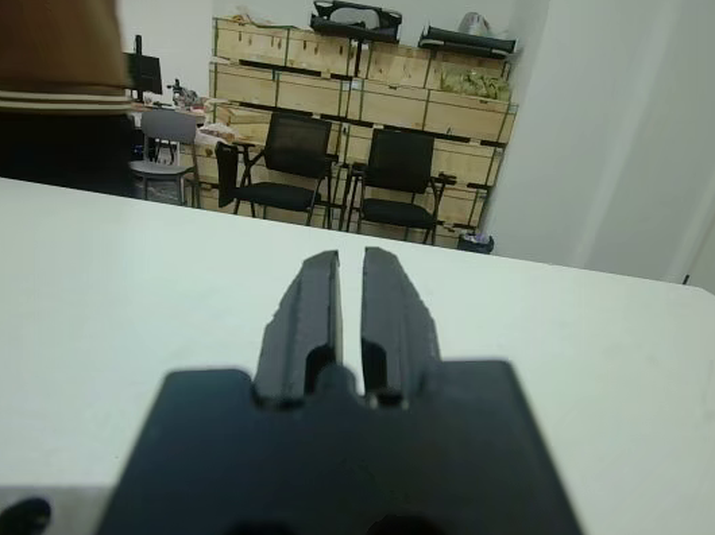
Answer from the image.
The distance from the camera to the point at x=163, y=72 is 127.3in.
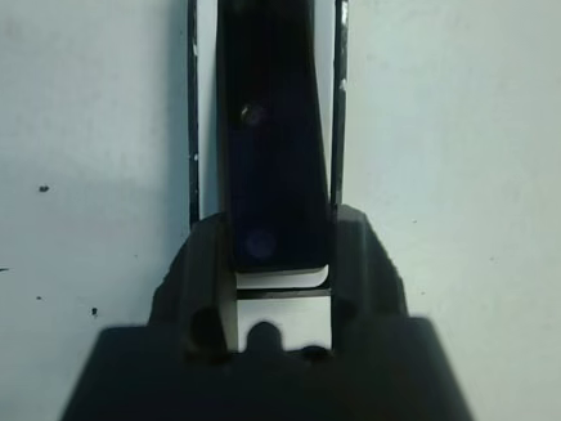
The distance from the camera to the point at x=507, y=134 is 6.5in.
